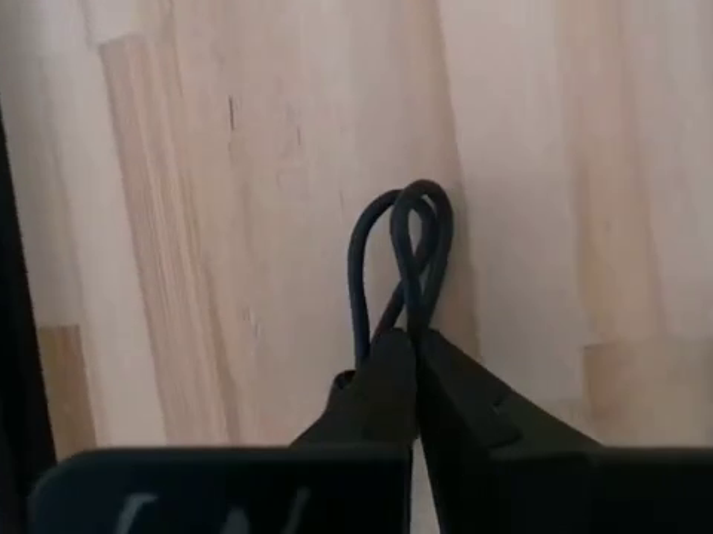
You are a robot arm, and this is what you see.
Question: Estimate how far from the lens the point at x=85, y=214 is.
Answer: I'd say 0.136 meters.

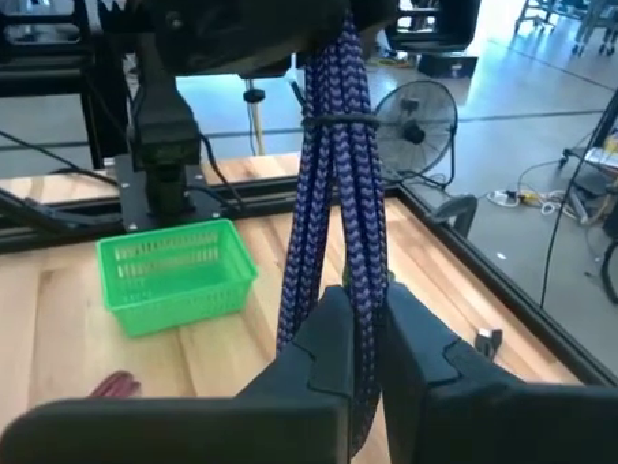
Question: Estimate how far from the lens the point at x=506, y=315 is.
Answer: I'd say 0.544 meters.

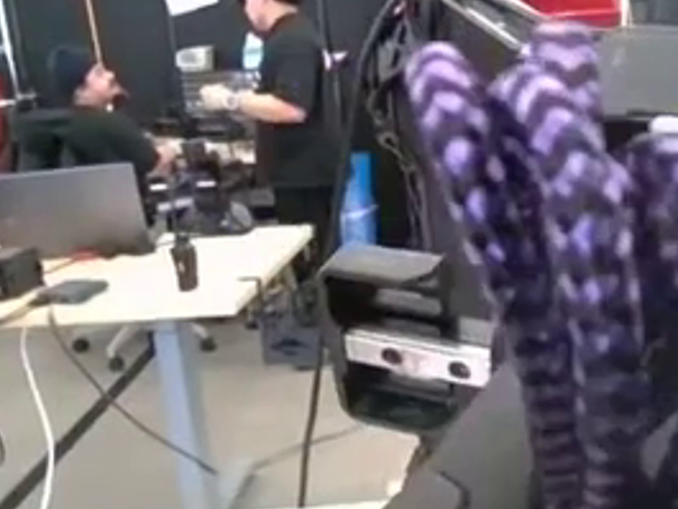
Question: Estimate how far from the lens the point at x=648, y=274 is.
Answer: I'd say 0.057 meters.

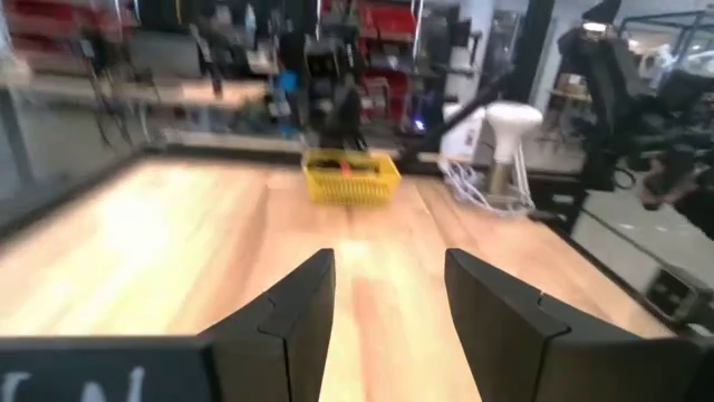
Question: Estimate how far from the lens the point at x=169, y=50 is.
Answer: I'd say 2.155 meters.

